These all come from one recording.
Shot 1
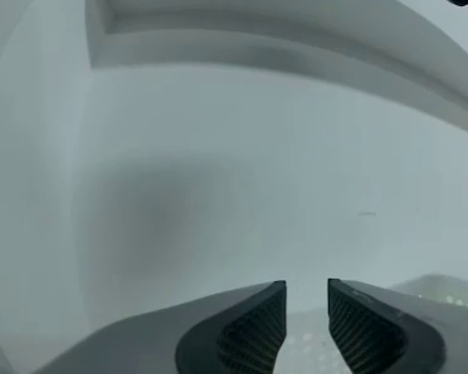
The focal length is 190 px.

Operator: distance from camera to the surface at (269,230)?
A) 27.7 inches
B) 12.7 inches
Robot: B) 12.7 inches
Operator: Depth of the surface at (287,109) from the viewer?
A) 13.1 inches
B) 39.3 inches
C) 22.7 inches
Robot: A) 13.1 inches
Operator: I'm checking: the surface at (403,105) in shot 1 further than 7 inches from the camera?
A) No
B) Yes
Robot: B) Yes
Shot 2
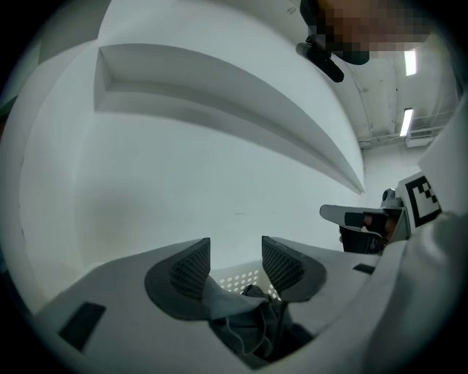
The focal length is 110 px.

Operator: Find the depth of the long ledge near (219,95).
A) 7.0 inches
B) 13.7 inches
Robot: B) 13.7 inches
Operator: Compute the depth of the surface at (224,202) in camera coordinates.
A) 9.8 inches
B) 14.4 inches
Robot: B) 14.4 inches
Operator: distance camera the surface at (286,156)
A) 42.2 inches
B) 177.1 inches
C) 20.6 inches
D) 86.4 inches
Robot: C) 20.6 inches
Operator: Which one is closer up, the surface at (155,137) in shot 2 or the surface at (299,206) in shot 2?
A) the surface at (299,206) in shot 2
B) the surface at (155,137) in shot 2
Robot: B) the surface at (155,137) in shot 2
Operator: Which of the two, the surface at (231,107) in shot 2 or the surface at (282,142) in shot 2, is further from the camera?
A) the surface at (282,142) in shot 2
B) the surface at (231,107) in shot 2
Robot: A) the surface at (282,142) in shot 2
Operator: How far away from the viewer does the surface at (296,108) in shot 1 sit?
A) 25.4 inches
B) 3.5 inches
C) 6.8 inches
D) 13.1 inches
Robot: D) 13.1 inches
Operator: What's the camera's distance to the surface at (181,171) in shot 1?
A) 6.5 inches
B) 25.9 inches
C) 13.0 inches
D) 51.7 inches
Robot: C) 13.0 inches
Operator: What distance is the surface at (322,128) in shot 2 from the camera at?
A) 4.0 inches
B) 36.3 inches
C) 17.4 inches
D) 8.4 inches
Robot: C) 17.4 inches
